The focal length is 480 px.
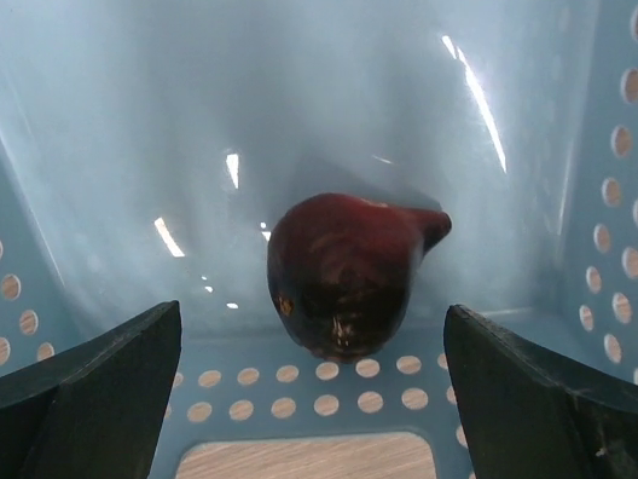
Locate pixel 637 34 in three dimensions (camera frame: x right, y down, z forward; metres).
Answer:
(0.079, -0.051, 0.118)

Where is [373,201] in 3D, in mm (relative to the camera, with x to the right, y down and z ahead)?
(19, -13, 162)

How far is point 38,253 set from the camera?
0.566 feet

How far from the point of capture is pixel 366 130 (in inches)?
5.96

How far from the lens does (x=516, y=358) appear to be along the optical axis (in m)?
0.095

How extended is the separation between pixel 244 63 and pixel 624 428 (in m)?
0.130

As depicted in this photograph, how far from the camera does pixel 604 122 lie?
0.439ft

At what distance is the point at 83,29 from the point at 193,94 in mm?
36

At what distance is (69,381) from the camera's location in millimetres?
83

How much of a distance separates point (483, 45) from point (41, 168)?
0.148 m

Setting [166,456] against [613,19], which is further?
[166,456]

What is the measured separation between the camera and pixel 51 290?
0.178 metres

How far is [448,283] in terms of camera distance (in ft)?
0.575

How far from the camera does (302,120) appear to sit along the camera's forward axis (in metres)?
0.151

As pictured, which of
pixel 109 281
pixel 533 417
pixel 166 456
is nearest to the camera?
pixel 533 417

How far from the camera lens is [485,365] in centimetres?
11.1

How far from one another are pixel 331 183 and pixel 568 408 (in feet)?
0.338

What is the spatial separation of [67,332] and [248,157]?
0.341ft

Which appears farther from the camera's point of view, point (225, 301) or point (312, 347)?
point (225, 301)

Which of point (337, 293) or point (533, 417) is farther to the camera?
point (337, 293)

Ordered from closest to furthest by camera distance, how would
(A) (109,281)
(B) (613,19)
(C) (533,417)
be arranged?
(C) (533,417), (B) (613,19), (A) (109,281)

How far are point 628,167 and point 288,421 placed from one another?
126 millimetres

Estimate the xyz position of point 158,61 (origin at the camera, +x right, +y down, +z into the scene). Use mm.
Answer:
(-48, -54, 145)
